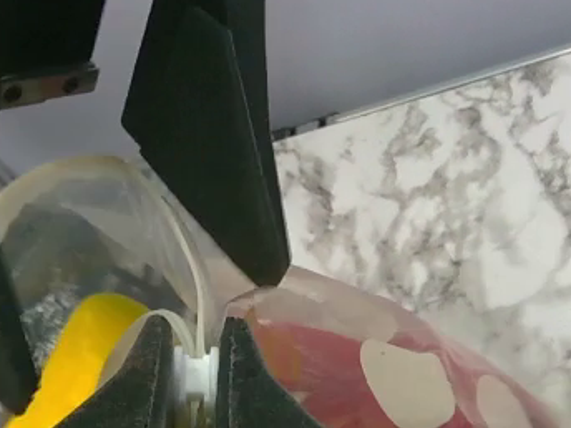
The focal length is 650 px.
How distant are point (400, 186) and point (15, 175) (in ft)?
1.510

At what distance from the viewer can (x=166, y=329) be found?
0.129 meters

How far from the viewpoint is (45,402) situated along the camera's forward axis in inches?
8.11

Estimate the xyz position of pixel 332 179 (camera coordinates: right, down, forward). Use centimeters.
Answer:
(3.6, -2.6, 51.3)

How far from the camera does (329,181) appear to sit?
515mm

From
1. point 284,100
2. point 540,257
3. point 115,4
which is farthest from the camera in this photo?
point 284,100

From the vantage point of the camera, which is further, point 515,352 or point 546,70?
point 546,70

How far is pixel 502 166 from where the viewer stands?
0.448 m

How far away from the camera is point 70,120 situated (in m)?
0.667

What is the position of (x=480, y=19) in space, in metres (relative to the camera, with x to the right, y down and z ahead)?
(0.156, -0.156, 0.544)

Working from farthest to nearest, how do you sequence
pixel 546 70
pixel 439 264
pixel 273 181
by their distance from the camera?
pixel 546 70, pixel 439 264, pixel 273 181

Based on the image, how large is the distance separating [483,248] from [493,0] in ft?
0.753

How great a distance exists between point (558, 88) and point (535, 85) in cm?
1.8

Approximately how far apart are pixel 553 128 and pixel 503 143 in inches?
1.27

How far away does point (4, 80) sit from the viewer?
173 mm

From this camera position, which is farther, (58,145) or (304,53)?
(58,145)

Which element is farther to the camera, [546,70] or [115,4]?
[115,4]

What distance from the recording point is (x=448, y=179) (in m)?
0.461

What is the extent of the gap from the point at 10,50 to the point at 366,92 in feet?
1.515

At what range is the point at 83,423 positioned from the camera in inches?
3.27

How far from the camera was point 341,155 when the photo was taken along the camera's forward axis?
530mm

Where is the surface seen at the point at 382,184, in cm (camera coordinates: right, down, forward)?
(7.0, -2.1, 48.6)

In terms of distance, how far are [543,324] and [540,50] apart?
0.938 feet
